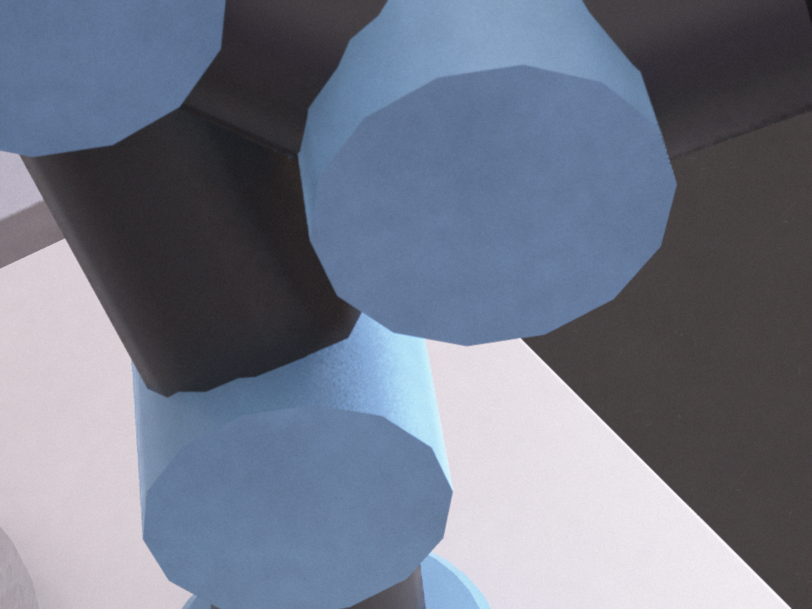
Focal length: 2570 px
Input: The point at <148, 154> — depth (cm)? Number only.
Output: 55.2
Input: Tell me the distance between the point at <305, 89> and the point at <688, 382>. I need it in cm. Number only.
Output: 153.0
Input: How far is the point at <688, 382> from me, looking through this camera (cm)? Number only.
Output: 203.0
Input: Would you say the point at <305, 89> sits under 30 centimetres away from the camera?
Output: No
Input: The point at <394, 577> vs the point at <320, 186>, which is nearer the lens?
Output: point at <320, 186>
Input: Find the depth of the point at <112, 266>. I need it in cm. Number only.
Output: 58.0
